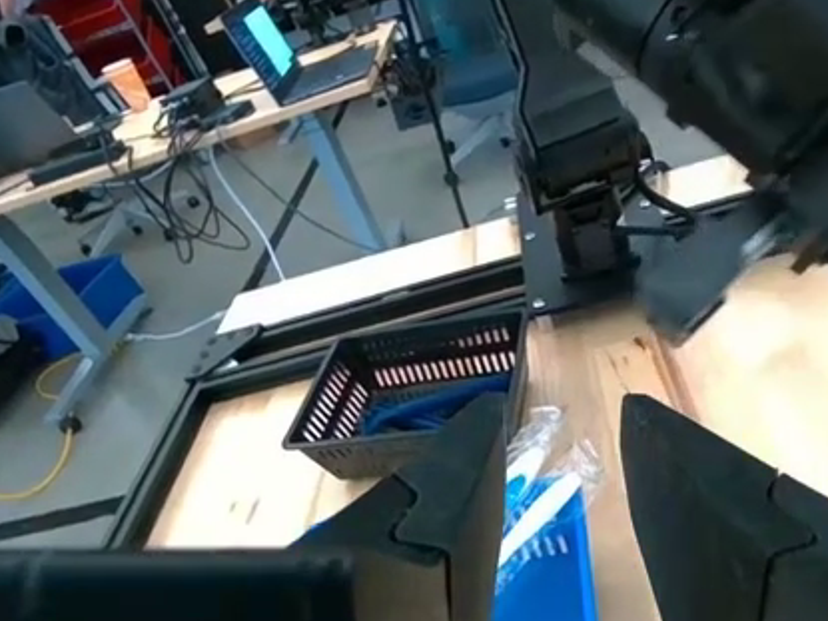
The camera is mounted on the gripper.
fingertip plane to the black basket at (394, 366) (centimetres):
36.3
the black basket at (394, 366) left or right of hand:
left
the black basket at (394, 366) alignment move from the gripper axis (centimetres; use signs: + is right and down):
(-10.0, 15.4)
